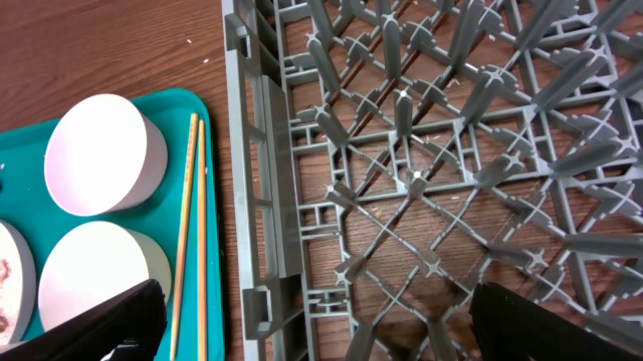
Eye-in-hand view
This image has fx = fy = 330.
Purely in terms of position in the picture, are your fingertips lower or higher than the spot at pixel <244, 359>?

higher

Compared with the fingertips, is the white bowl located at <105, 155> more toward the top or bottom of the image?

top

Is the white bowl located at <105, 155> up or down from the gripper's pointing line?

down

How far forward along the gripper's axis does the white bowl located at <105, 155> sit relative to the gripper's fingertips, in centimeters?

24.6

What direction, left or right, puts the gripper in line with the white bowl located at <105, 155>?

left

